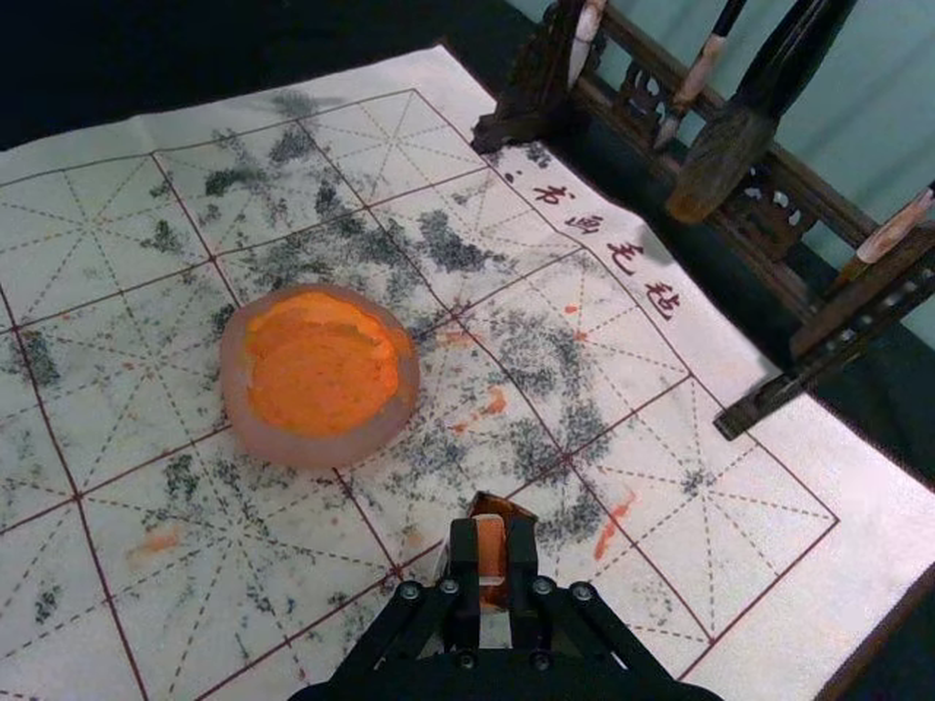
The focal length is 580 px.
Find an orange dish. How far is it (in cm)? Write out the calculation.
Location: (319, 364)
Edge pixels: (222, 376), (418, 376)
Span in pixels = 418 − 222 = 196 px
True span ≈ 9.2 cm
Depth = focal length × true span / span in pixels = 580 × 9.2 / 196 = 27.2 cm
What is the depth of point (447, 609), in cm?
12.8
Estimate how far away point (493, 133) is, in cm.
39.9
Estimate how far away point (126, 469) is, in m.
0.253
